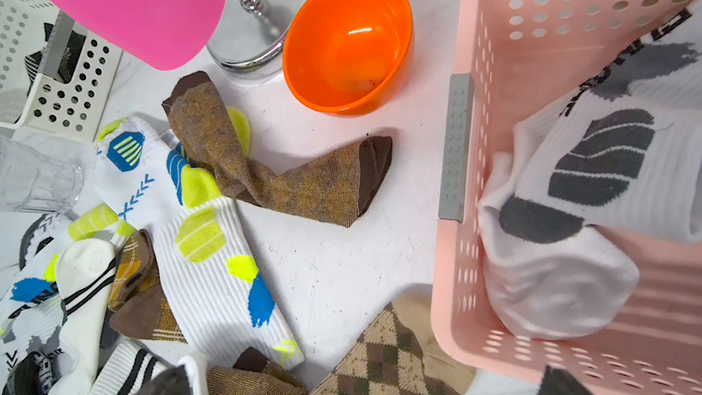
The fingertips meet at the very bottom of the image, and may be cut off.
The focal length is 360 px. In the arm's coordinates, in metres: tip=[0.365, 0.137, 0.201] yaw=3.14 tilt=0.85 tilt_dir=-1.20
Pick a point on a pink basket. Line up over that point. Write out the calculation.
Pink basket: at (688, 359)
Where the gripper would land: (441, 351)
Gap right in the image ≈ 0.123 m
Gap up in the image ≈ -0.005 m
Image right, in the arm's axes = (cos(yaw), sin(yaw)) = (cos(3.14), sin(3.14)) = (-1.000, 0.002)
Image up, in the arm's axes = (-sin(yaw), cos(yaw)) = (-0.002, -1.000)
Move = gap right · image right + gap up · image up = 0.123 · (-1.000, 0.002) + (-0.005) · (-0.002, -1.000) = (-0.123, 0.005) m
New position = tip + move = (0.365, 0.137) + (-0.123, 0.005) = (0.242, 0.142) m
Distance to move = √((-0.123)² + 0.005²) = 0.123 m
Lined up to begin with (within 0.02 m)? 0.123 ≥ 0.02, so no
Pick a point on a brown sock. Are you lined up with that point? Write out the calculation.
Brown sock: at (329, 189)
Where the gripper would land: (441, 351)
Gap right in the image ≈ -0.094 m
Gap up in the image ≈ 0.104 m
Image right, in the arm's axes = (cos(yaw), sin(yaw)) = (cos(3.14), sin(3.14)) = (-1.000, 0.002)
Image up, in the arm's axes = (-sin(yaw), cos(yaw)) = (-0.002, -1.000)
Move = gap right · image right + gap up · image up = -0.094 · (-1.000, 0.002) + 0.104 · (-0.002, -1.000) = (0.094, -0.104) m
New position = tip + move = (0.365, 0.137) + (0.094, -0.104) = (0.459, 0.033) m
Distance to move = √(0.094² + (-0.104)²) = 0.140 m
Lined up (within 0.02 m)? 0.140 ≥ 0.02, so no
